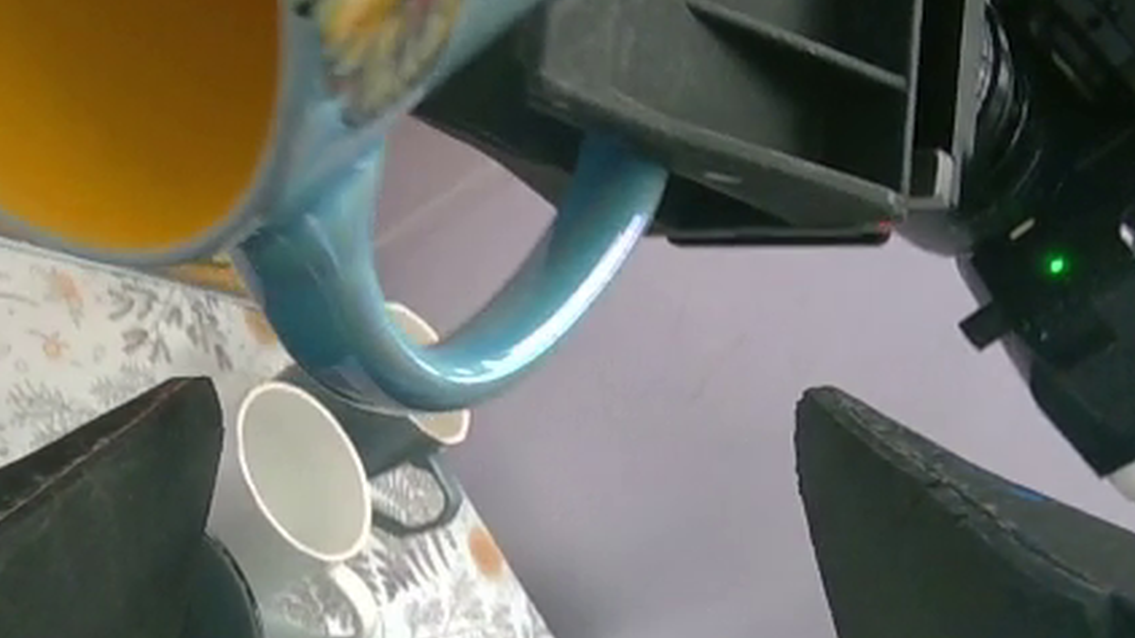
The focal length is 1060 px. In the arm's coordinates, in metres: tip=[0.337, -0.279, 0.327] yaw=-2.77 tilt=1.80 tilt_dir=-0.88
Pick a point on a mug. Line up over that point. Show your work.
Mug: at (294, 499)
Spot straight below the gripper: below the image
Offset right in the image ≈ 0.134 m
Offset up in the image ≈ 0.271 m
Image right, in the arm's axes = (cos(yaw), sin(yaw)) = (cos(-2.77), sin(-2.77)) = (-0.932, -0.363)
Image up, in the arm's axes = (-sin(yaw), cos(yaw)) = (0.363, -0.932)
Move = offset right × image right + offset up × image up = 0.134 × (-0.932, -0.363) + 0.271 × (0.363, -0.932) = (-0.027, -0.301) m
Target = tip + move = (0.337, -0.279) + (-0.027, -0.301) = (0.310, -0.580) m
Length of the move = √((-0.027)² + (-0.301)²) = 0.302 m
Lined up to begin with (within 0.02 m)? 0.302 ≥ 0.02, so no
